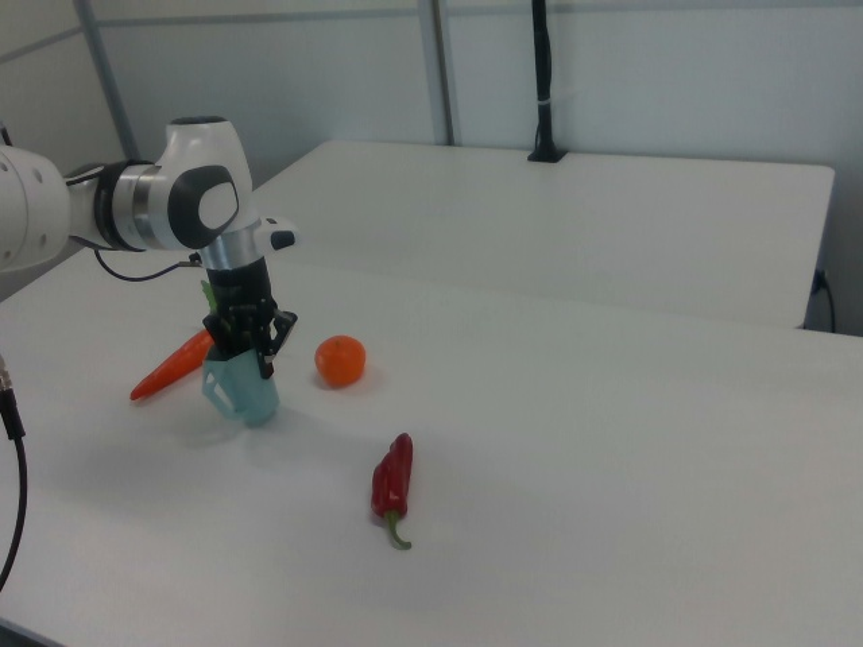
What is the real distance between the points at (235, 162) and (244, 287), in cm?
16.0
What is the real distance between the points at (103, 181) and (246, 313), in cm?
25.1
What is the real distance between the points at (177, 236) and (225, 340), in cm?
24.5
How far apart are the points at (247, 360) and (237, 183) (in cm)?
26.2
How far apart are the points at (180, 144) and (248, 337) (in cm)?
29.0
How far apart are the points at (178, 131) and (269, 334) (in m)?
0.30
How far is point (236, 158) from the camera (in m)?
0.97
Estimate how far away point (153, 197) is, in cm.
88.2
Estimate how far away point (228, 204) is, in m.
0.94
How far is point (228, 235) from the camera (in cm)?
99.1
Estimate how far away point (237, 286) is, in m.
1.03
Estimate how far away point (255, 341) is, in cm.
108.8
